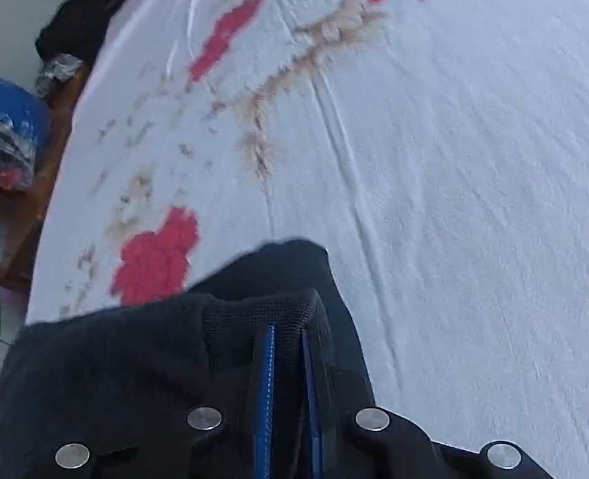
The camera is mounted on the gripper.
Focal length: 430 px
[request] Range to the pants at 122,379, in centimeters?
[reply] ~15.0 cm
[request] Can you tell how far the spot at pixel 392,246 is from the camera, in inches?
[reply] ~6.7 in
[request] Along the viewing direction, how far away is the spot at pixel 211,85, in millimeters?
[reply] ~346 mm
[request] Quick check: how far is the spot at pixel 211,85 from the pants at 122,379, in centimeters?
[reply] ~27.1 cm
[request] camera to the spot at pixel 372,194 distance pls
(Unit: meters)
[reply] ~0.187 m
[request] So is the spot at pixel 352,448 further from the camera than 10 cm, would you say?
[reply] no
